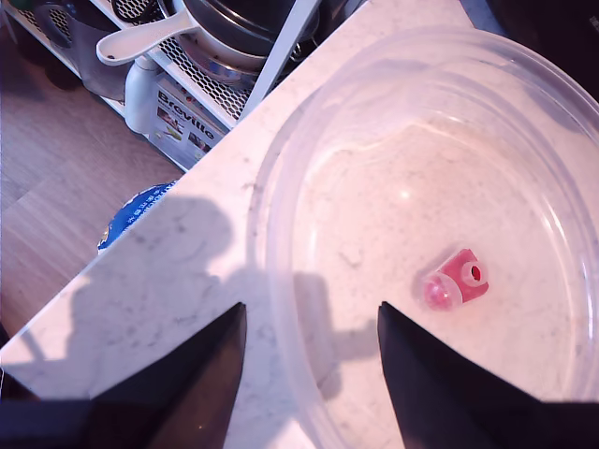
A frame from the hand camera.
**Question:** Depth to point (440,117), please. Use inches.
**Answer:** 12.0 inches from the camera.

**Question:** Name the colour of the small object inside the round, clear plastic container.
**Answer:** Pinkish red and translucent

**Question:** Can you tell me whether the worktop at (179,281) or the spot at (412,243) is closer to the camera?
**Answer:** The worktop is in front.

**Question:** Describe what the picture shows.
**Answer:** A dark two-fingered gripper is over a pale marbled surface with a round, clear plastic container holding a small pinkish-red object, while pots sit on a rack and a Breville box is nearby.

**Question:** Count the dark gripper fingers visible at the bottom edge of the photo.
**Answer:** There are two dark gripper fingers.

